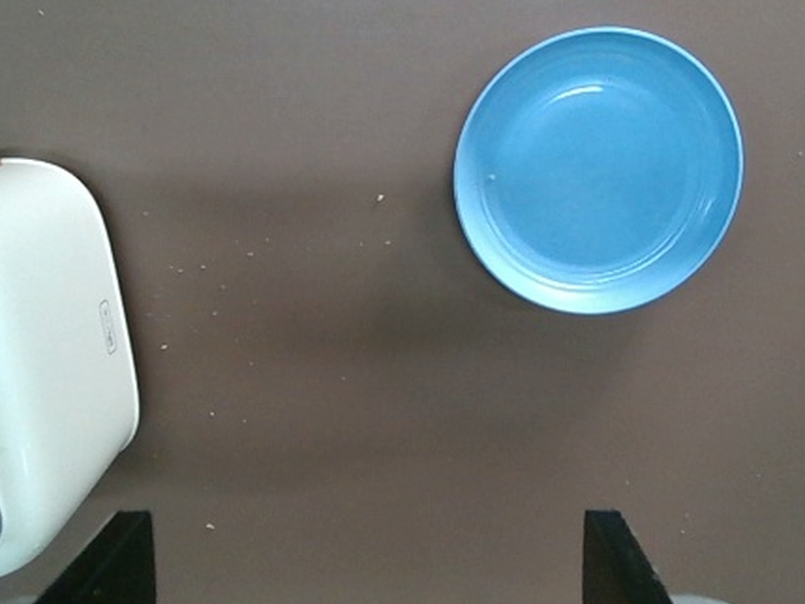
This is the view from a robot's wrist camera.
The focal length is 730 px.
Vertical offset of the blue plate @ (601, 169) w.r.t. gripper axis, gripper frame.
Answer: Jog 87 millimeters up.
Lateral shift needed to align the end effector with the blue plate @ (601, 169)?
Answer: 139 millimeters right to line up with the blue plate @ (601, 169).
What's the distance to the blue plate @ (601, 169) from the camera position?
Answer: Estimated at 511 millimeters.
